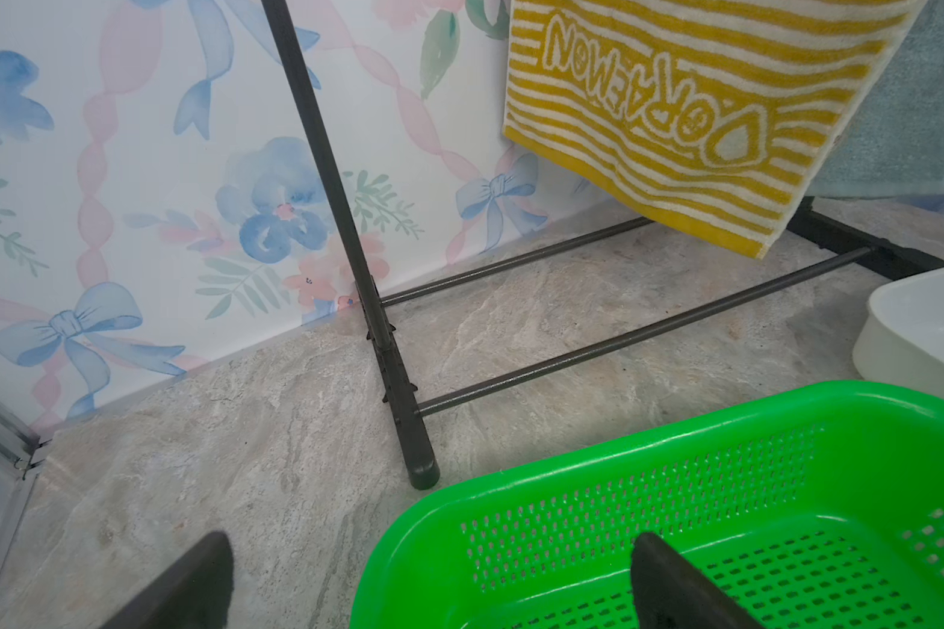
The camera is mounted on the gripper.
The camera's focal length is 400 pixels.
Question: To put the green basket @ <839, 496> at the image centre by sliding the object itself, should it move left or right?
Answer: left

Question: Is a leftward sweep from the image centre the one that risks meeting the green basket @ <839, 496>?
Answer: no

